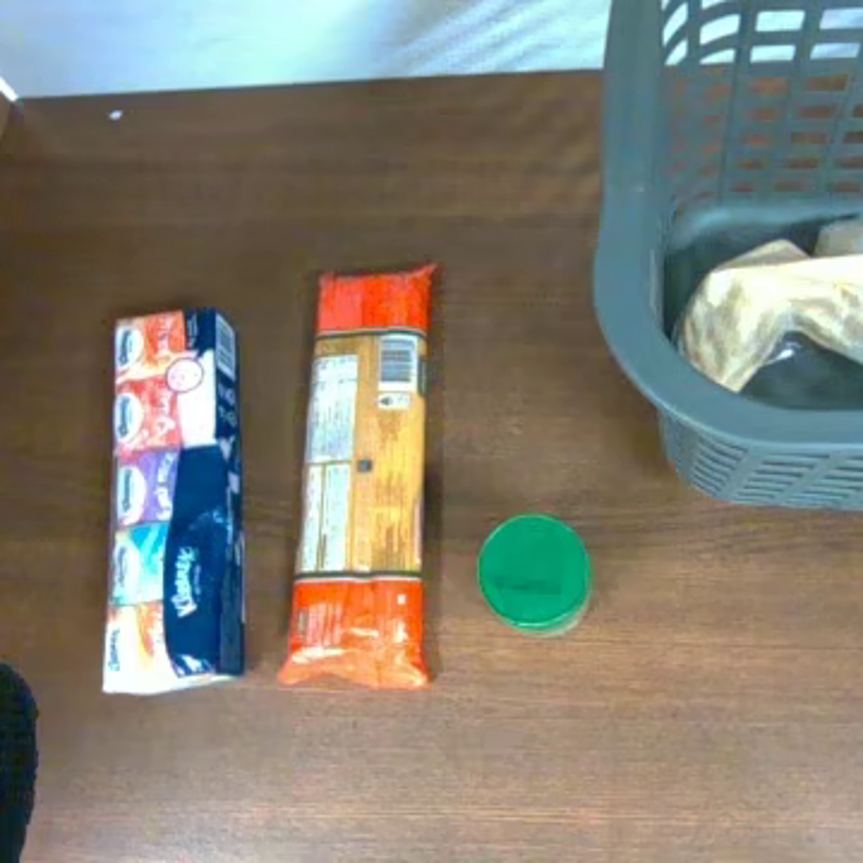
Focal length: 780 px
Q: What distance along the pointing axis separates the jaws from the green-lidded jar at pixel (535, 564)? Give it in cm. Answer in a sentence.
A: Along the gripper's pointing direction, the green-lidded jar at pixel (535, 564) lies ahead of the fingertips by 30.3 cm.
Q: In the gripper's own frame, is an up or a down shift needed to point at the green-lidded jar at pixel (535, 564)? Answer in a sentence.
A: In the end effector's frame, the vertical direction toward the green-lidded jar at pixel (535, 564) is down.
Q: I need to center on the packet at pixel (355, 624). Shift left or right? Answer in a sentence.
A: The lateral correction needed for the packet at pixel (355, 624) is to the left.
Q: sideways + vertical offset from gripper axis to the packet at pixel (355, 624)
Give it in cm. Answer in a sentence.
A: The alignment correction needed for the packet at pixel (355, 624) in the tool frame is 10.9 cm to the left and 26.2 cm down.
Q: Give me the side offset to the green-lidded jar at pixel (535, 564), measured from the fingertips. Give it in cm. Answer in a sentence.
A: Measured sideways from the fingers, the position of the green-lidded jar at pixel (535, 564) is 0.7 cm to the right.
